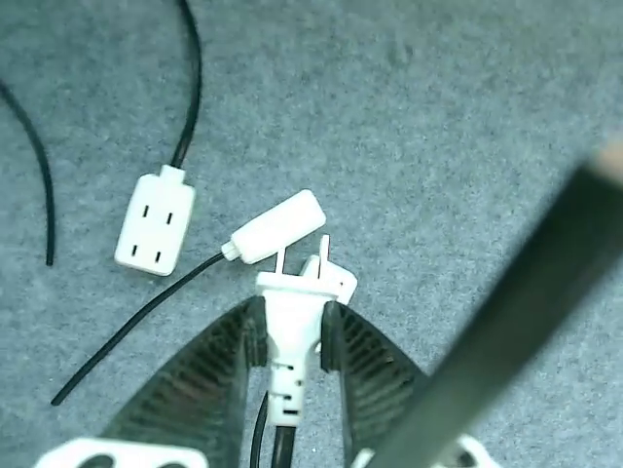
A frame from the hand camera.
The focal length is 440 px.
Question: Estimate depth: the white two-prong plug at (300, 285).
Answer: 13.4 cm

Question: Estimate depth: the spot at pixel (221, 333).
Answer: 11.1 cm

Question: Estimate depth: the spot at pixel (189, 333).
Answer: 25.5 cm

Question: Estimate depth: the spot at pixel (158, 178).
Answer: 22.8 cm

